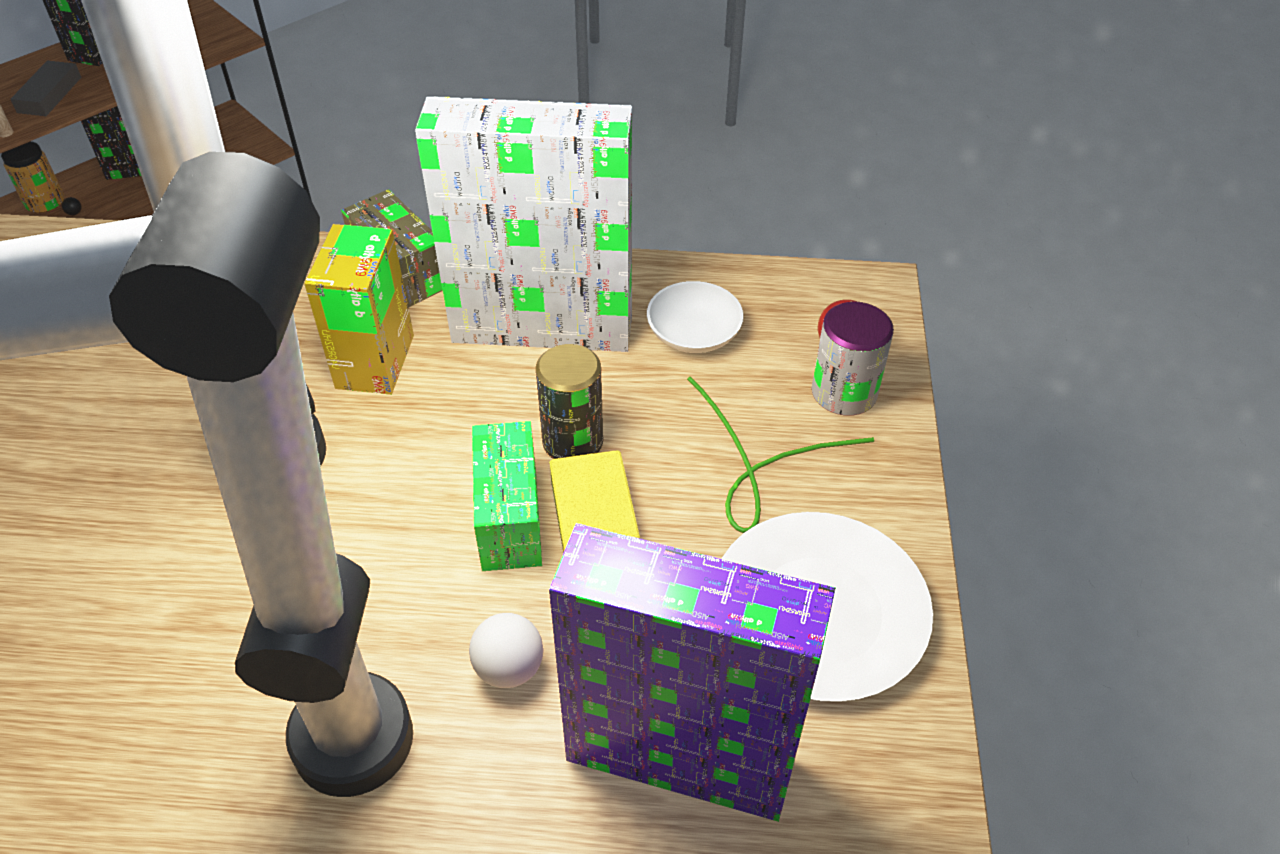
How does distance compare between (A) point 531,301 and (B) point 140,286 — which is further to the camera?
(A) point 531,301

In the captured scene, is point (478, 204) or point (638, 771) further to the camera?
point (478, 204)

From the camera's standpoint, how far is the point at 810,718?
101.4 centimetres

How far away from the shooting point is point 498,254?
1.212 m

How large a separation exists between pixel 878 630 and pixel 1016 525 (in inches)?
44.78

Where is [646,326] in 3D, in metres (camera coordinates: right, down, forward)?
(0.008, -0.119, 1.341)

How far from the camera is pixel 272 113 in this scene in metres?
2.951

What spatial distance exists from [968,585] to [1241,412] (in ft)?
2.487

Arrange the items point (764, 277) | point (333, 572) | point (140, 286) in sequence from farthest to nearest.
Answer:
point (764, 277)
point (333, 572)
point (140, 286)

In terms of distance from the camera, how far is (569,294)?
124.9 centimetres

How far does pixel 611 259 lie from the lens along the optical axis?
1207 millimetres

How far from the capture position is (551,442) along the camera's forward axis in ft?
3.879

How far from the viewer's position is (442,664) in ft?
3.436

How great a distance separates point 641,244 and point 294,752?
1830 millimetres

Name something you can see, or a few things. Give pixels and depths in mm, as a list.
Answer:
- can (851,357): 1178 mm

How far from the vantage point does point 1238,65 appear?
313.1 centimetres

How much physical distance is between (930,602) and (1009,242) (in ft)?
5.808

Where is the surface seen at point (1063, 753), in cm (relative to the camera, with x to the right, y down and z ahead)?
(67.9, 52.4, 181.0)
